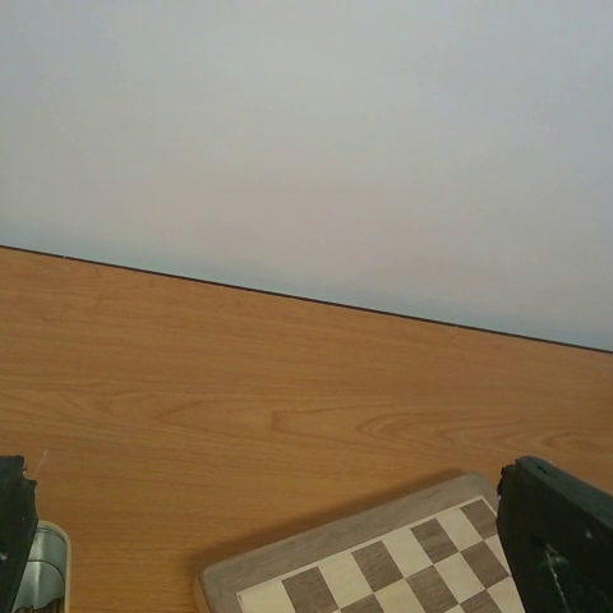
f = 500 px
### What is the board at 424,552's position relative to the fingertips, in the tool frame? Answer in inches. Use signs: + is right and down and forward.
[5, 10, 8]

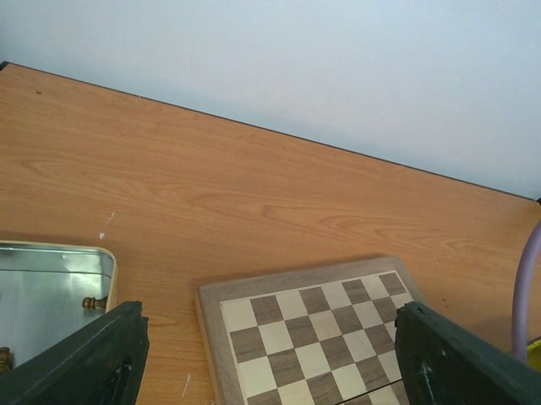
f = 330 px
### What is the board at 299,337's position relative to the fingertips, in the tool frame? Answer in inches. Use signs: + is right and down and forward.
[1, 8, 7]

